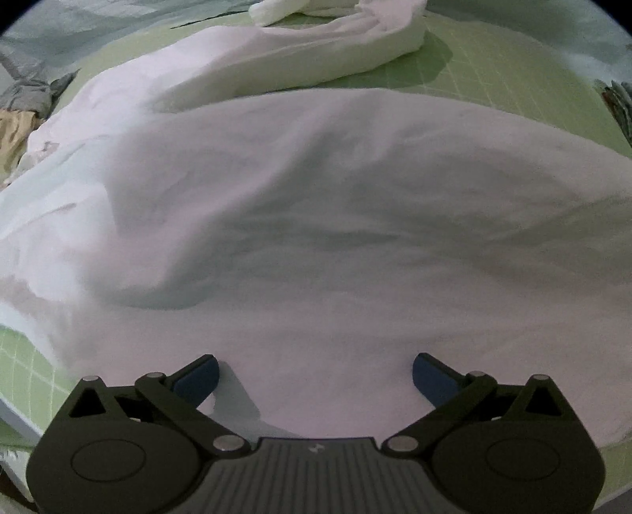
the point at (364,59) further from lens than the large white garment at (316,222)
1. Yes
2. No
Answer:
1.
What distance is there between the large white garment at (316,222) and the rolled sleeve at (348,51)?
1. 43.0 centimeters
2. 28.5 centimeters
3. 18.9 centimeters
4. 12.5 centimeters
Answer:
3.
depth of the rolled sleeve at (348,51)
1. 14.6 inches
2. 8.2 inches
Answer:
2.
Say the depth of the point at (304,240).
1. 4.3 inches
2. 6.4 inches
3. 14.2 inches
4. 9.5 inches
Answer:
2.
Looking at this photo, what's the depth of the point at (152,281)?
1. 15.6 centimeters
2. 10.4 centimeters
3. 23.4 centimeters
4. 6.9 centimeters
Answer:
1.
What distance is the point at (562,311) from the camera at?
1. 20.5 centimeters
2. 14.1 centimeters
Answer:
2.
